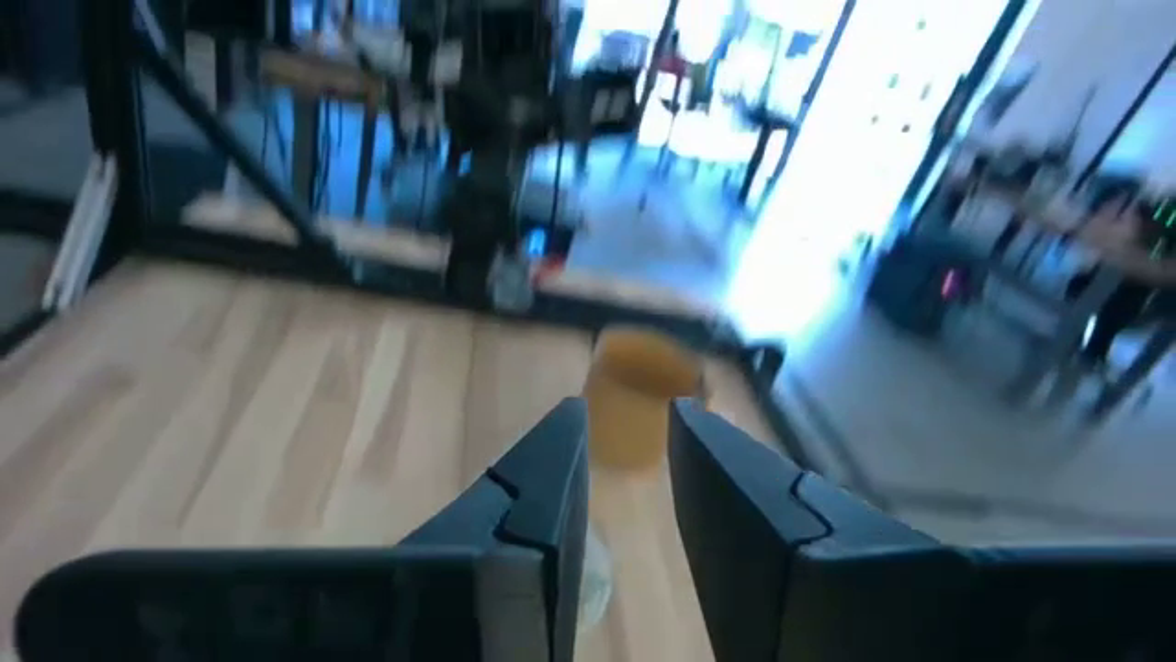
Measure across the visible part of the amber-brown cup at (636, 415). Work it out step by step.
Actual size ≈ 13.8 cm
Edges: (621, 470), (659, 333)
Size in pixels = sqrt((659 - 621)^2 + (470 - 333)^2) = 142 px
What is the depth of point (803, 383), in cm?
262.3
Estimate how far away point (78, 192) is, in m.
0.60
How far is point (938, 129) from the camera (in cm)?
406.3
